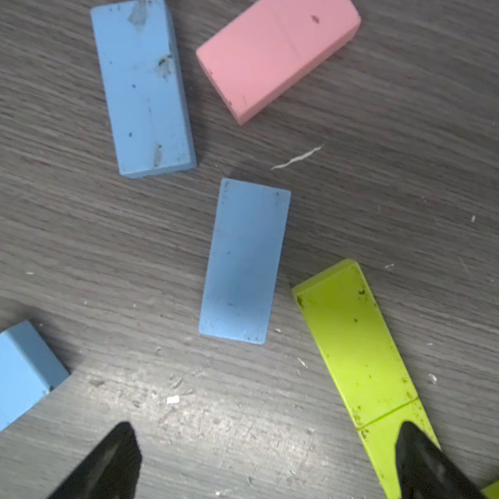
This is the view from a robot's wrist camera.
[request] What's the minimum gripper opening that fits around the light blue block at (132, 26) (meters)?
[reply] Probably around 0.029 m.
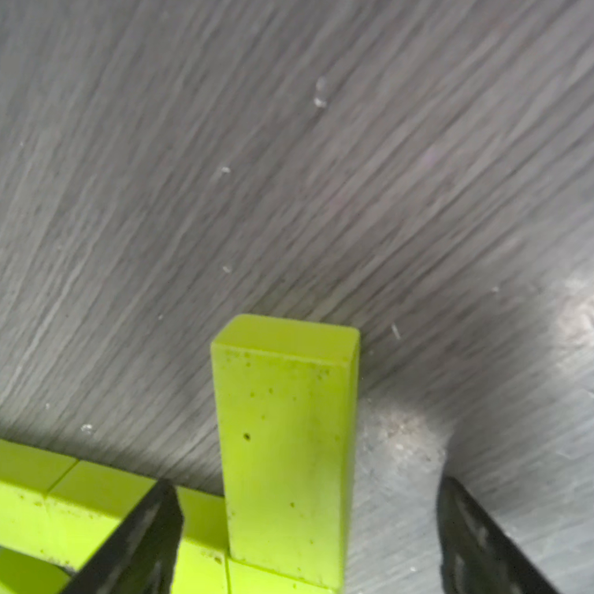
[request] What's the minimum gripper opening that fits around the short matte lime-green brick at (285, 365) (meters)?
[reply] Probably around 0.029 m.
